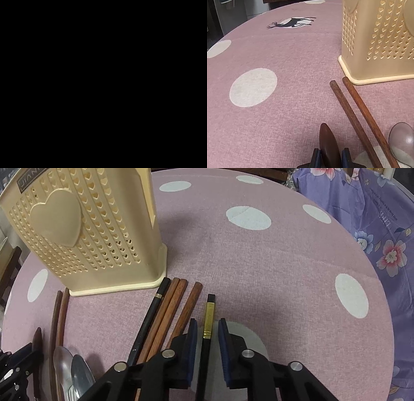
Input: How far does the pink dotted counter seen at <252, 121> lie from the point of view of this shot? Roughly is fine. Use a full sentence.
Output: Along the camera's viewing axis, the pink dotted counter seen at <252, 121> is 15 centimeters out.
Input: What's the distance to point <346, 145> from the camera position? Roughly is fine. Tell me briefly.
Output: Looking through the camera, point <346, 145> is about 12 centimeters away.
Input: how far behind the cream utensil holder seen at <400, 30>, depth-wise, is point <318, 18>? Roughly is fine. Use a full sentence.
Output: The distance from the camera to point <318, 18> exceeds that to the cream utensil holder seen at <400, 30> by 22 centimeters.
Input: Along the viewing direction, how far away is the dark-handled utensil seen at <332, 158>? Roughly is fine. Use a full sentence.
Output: Measured from the camera, the dark-handled utensil seen at <332, 158> is 11 centimeters away.
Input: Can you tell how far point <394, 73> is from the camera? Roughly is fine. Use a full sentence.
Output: The estimated depth of point <394, 73> from the camera is 17 centimeters.
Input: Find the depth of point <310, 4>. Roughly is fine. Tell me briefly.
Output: The z-distance from the camera to point <310, 4> is 44 centimeters.
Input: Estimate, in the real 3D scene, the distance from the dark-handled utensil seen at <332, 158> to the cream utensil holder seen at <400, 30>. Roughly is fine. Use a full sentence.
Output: Going straight from the dark-handled utensil seen at <332, 158> to the cream utensil holder seen at <400, 30> covers 14 centimeters.
